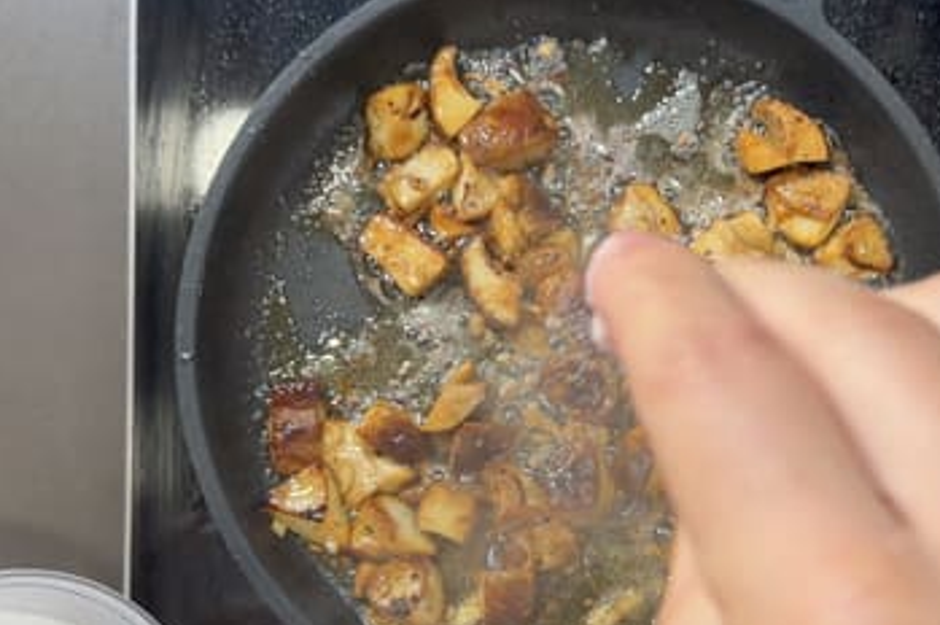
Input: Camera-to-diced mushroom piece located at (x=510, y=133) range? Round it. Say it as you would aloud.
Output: Seventy-one centimetres
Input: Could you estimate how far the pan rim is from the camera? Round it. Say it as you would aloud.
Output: Sixty-eight centimetres
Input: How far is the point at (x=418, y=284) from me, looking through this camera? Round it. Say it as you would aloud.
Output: Seventy-two centimetres
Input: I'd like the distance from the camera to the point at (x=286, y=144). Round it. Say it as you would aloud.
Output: Seventy-two centimetres
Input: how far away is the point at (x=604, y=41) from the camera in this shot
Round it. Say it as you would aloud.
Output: Seventy-four centimetres
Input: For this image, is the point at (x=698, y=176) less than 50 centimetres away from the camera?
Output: No
